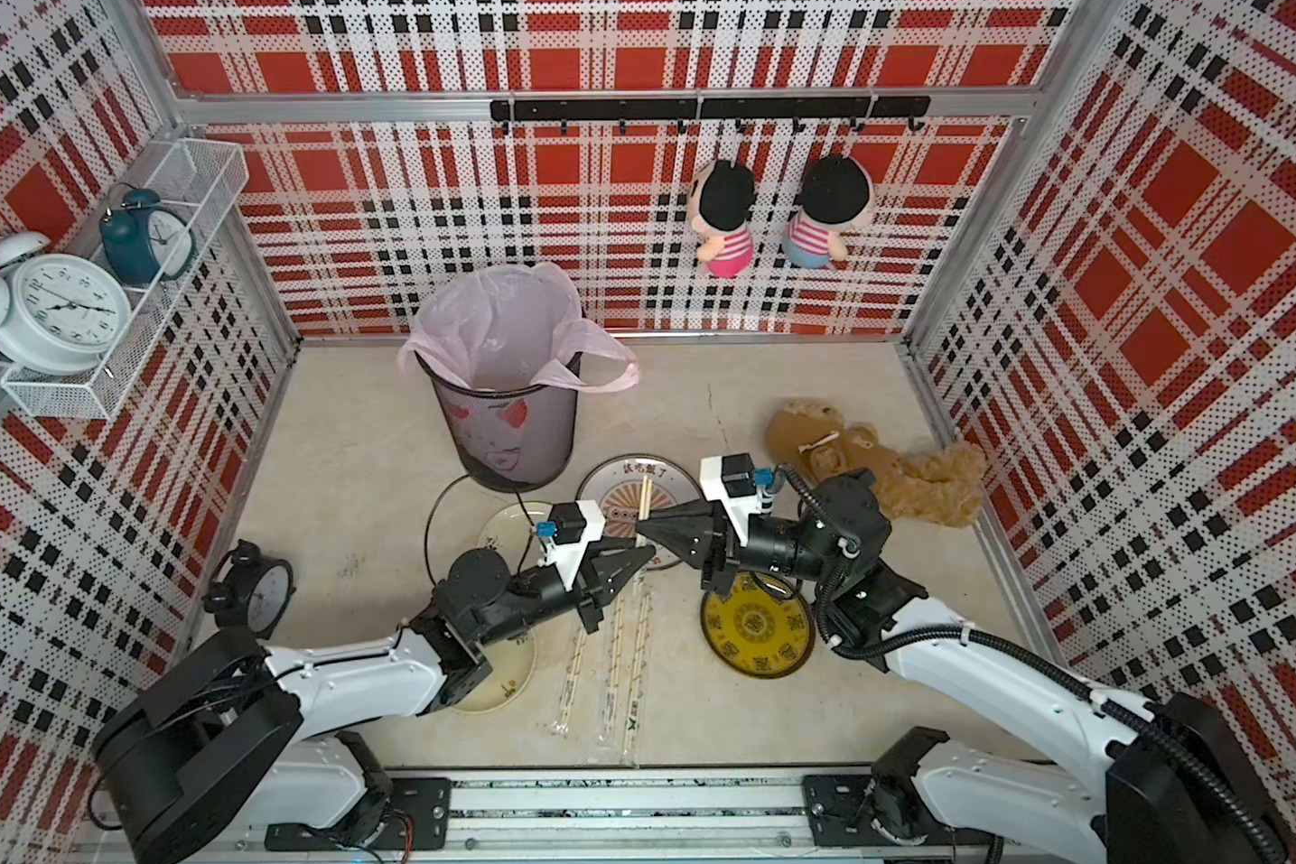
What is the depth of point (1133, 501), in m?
0.797
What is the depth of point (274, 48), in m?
0.866
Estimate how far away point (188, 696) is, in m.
0.452
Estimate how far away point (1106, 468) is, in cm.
83.8
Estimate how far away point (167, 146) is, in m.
0.881
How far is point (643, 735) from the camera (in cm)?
80.6
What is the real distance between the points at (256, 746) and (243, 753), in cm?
0.9
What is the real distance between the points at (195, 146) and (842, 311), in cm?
109.0
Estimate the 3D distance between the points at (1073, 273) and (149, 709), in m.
1.120
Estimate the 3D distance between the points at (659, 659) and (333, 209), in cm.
84.1
